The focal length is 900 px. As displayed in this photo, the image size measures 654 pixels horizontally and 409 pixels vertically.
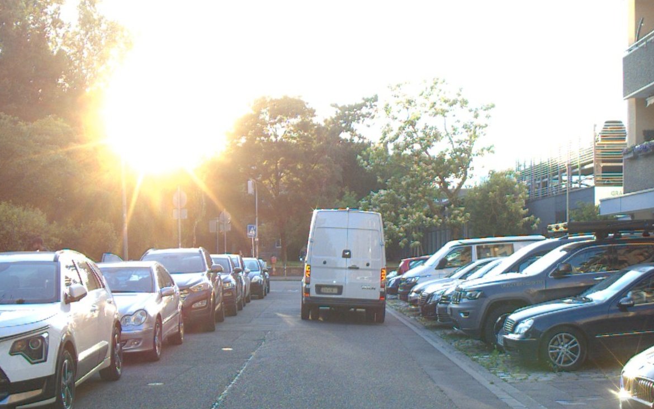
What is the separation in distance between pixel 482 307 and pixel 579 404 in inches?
210

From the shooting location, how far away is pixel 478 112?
5924 centimetres

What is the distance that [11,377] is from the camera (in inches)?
297

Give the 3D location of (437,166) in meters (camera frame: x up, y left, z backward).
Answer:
(2.37, -7.16, -58.66)

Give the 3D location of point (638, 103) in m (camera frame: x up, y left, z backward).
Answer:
(2.75, -8.92, -25.88)

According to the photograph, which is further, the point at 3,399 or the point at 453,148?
the point at 453,148

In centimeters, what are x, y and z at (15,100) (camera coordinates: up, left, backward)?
(499, 1568, -4614)

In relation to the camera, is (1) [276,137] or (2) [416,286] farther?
(1) [276,137]

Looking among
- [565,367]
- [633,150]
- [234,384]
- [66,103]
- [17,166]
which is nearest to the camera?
[234,384]

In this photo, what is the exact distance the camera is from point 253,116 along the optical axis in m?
79.7

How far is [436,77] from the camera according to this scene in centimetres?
6005

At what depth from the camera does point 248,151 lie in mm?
77201

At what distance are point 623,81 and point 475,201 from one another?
146 feet

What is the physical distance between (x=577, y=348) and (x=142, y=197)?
29.9 meters

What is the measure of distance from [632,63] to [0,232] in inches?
681

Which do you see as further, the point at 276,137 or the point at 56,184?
the point at 276,137

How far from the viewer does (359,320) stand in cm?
2243

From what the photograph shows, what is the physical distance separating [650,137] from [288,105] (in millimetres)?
56338

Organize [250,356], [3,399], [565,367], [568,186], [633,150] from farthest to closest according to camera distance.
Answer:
[568,186], [633,150], [250,356], [565,367], [3,399]

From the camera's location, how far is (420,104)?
2373 inches

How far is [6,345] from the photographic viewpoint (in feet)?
25.1

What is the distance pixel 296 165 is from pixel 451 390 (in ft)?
219

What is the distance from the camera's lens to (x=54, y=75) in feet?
150
